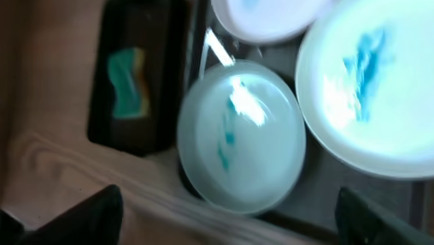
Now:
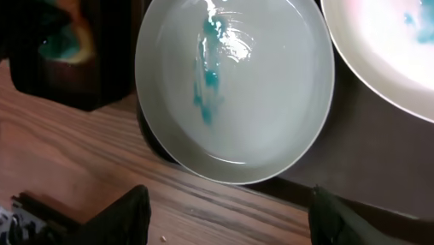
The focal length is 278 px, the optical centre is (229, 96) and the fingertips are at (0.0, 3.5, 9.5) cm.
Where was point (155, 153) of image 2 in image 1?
[187, 192]
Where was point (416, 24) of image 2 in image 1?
[354, 110]
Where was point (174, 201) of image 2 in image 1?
[197, 233]
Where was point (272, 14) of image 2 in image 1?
[270, 99]
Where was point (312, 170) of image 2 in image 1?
[296, 207]
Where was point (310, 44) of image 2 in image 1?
[293, 119]
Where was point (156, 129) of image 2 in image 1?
[189, 173]
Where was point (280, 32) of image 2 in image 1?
[274, 110]
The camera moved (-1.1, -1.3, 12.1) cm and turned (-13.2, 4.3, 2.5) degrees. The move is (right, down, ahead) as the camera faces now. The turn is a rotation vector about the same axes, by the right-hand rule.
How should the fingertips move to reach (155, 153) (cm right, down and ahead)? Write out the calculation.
Match in image 1: (187, 192)
Lens distortion: small
Corrected for the turn = (187, 192) rotated by (13.2, -4.3, -2.5) degrees = (171, 127)
Disparity in y = 127 - 153 = -26 px
Pixels from centre = 127 - 96 = 31 px
Depth = (focal length × move down - pixels from centre × move ahead) / disparity = (278 × (-1.3) - 31 × 12.1) / (-26) = (-361.4 - 375.1) / (-26) = -736.5 / (-26) = 28.3 cm
Right of the camera = (x - centre x) × depth / focal length = (155 - 229) × 28.3 / 278 = -7.5 cm
Down from the camera = (y - centre y) × depth / focal length = (153 - 96) × 28.3 / 278 = 5.8 cm
From the fingertips = (right, down, depth) - fingertips = (-7.5, 5.8, 28.3) - (0.0, 3.5, 9.5) = (-7.5, 2.3, 18.8) cm
Is that point where the fingertips would close? no
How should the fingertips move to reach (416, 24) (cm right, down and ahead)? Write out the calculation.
Match in image 1: (354, 110)
Lens distortion: small
Corrected for the turn = (354, 110) rotated by (13.2, -4.3, -2.5) degrees = (331, 41)
Disparity in x = 331 - 416 = -85 px
Pixels from centre = 331 - 229 = 102 px
Depth = (focal length × move right - pixels from centre × move ahead) / disparity = (278 × (-1.1) - 102 × 12.1) / (-85) = (-305.8 - 1234.2) / (-85) = -1540 / (-85) = 18.1 cm
Right of the camera ≈ 12.4 cm
Down from the camera ≈ -4.7 cm
From the fingertips = (right, down, depth) - fingertips = (12.4, -4.7, 18.1) - (0.0, 3.5, 9.5) = (12.4, -8.2, 8.6) cm
Is that point where the fingertips would close? no
